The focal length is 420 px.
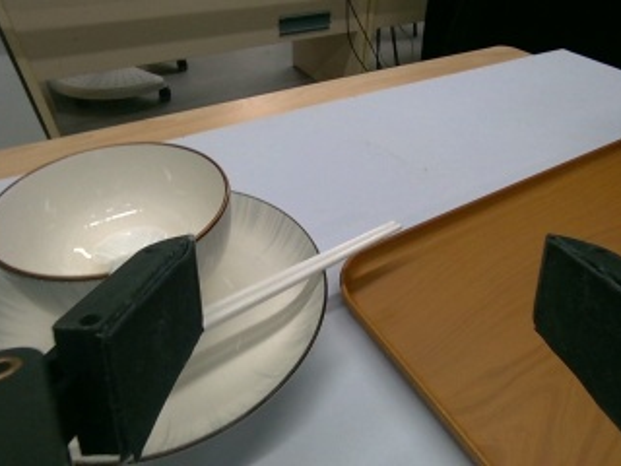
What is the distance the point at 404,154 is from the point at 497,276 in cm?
16.1

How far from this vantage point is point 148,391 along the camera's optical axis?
0.244 feet

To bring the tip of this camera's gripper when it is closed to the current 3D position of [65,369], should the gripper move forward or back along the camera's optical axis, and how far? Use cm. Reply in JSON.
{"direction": "back", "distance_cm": 4.9}

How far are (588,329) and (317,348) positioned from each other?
0.17m

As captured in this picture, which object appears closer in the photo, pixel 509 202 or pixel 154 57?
pixel 509 202

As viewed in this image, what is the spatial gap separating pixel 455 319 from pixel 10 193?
0.822ft

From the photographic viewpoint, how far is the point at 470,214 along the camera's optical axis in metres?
0.32

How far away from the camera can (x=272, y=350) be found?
0.22 m

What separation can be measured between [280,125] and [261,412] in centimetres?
29.9

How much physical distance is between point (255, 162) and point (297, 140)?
0.177 feet

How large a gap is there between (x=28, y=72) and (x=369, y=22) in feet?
3.69

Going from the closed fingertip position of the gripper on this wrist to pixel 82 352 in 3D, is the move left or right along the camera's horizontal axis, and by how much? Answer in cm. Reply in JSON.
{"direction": "left", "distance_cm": 4.7}

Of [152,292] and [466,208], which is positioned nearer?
[152,292]

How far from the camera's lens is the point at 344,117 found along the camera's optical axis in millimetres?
447

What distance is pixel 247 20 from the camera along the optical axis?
1362 millimetres

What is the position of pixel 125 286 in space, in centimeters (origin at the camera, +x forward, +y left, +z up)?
(7.4, 3.2, -0.9)

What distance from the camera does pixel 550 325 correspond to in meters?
0.09

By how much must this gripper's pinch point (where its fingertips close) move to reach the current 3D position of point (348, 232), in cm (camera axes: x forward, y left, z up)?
(19.4, -1.4, 0.8)

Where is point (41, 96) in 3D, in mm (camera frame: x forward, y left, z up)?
(1175, 738, 376)

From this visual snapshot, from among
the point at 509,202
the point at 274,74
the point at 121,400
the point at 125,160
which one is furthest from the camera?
the point at 274,74

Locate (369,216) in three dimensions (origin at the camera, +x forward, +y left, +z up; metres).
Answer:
(0.322, -0.046, 0.013)

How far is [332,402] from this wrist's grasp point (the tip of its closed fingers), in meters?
0.12

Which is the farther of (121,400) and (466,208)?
(466,208)

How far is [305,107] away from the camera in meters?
0.49

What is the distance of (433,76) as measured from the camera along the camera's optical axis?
22.61 inches

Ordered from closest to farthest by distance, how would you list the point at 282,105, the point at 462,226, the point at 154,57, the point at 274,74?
the point at 462,226 < the point at 282,105 < the point at 154,57 < the point at 274,74

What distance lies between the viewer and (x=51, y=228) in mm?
228
